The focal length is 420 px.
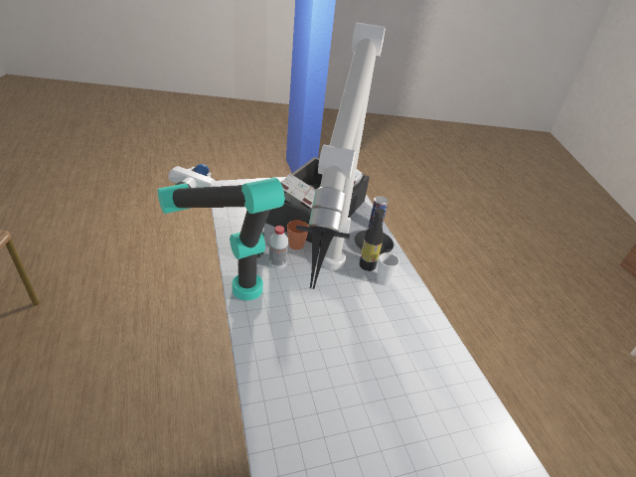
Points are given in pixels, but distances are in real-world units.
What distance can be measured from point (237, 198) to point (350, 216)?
29.41 inches

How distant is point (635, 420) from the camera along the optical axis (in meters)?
2.008

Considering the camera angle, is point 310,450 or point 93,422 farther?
point 93,422

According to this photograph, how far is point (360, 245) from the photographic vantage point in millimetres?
1543

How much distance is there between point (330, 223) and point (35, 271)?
2220mm

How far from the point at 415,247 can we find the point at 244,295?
1834mm

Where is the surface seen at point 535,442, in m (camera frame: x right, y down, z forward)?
(0.957, 0.900, 1.872)

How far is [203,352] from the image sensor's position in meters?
2.066

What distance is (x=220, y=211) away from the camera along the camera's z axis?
5.397 feet

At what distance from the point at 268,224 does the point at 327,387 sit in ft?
2.324

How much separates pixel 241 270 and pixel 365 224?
2.002ft

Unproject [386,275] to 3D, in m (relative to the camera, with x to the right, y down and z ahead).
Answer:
(0.220, 0.121, 1.375)

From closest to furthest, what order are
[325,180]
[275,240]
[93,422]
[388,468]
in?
[325,180] → [388,468] → [275,240] → [93,422]

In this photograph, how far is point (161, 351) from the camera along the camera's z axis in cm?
204.7

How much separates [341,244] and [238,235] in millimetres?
370

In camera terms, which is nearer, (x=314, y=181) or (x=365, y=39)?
(x=365, y=39)

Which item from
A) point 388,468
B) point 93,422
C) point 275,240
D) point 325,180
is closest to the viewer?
point 325,180

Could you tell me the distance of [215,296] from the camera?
92.76 inches

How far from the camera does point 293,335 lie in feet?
3.975

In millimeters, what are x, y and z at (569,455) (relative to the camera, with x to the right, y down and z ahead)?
(1092, 942, 1842)

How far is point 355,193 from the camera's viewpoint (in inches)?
64.80

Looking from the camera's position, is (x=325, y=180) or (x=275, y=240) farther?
(x=275, y=240)

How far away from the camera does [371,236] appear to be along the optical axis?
4.507 ft
